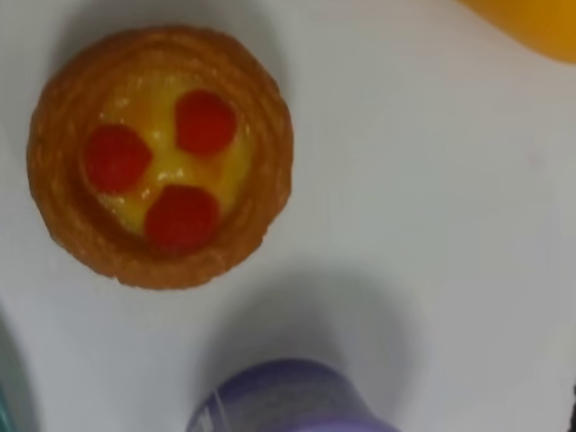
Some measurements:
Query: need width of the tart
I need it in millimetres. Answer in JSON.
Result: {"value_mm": 69}
